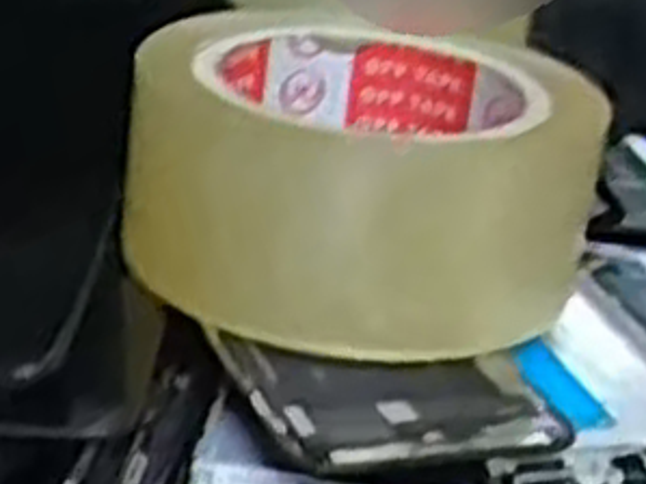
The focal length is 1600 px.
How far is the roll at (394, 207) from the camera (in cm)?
38.7
